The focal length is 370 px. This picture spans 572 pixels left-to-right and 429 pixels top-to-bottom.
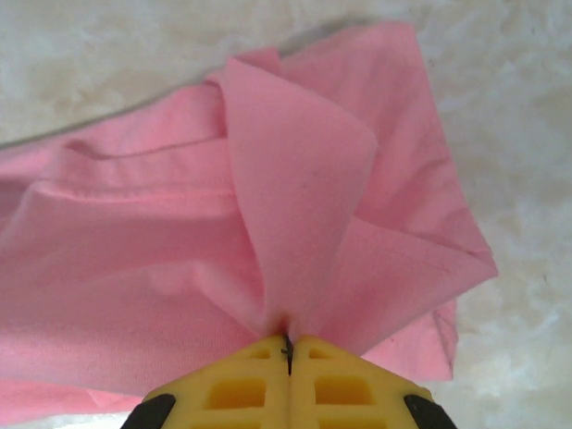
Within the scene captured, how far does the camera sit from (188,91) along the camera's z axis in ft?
0.603

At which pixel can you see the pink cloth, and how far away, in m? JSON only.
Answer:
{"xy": [298, 196], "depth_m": 0.153}

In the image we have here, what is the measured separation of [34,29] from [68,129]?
0.056 meters

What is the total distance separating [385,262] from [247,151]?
0.079m

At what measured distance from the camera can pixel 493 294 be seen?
7.54 inches

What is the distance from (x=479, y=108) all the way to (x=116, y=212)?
0.646 ft

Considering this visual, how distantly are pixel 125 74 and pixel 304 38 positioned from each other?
3.76 inches

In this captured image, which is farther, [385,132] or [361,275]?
[385,132]

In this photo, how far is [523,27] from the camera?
19.8 centimetres

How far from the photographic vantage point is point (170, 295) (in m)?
0.161

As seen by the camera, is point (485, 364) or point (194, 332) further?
point (485, 364)

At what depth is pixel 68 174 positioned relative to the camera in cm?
17.7

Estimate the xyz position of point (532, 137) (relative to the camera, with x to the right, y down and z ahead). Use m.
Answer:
(0.135, -0.042, 0.196)

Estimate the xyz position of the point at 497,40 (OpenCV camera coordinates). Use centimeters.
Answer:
(11.6, -9.6, 19.8)

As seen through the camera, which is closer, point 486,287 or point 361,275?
point 361,275

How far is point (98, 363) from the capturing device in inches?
5.88

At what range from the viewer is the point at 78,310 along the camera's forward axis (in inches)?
6.15

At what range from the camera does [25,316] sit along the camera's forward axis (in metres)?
0.154
